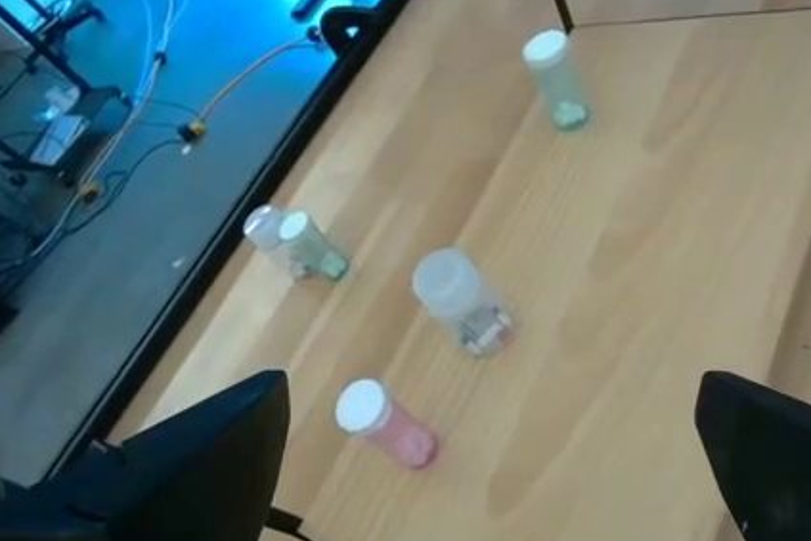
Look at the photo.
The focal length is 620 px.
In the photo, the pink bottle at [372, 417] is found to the left of the gripper.
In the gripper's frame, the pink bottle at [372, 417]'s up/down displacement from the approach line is 3.6 in down.
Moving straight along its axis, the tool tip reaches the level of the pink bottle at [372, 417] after 6.0 in.
